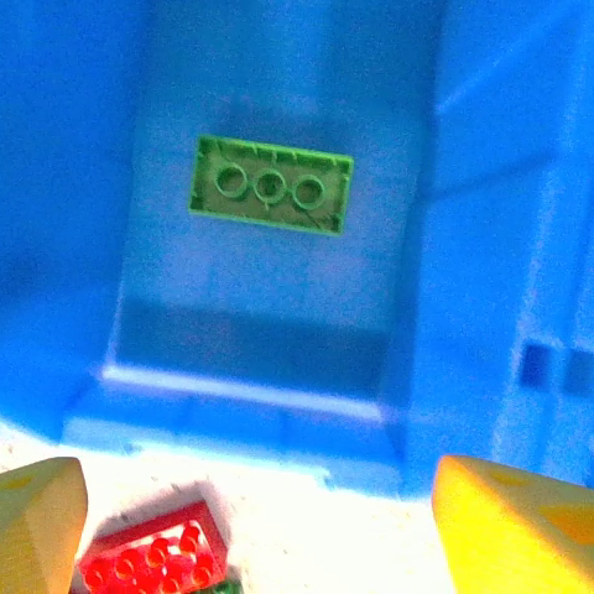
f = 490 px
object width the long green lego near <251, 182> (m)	0.03
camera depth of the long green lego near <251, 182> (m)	0.20
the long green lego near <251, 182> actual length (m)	0.06
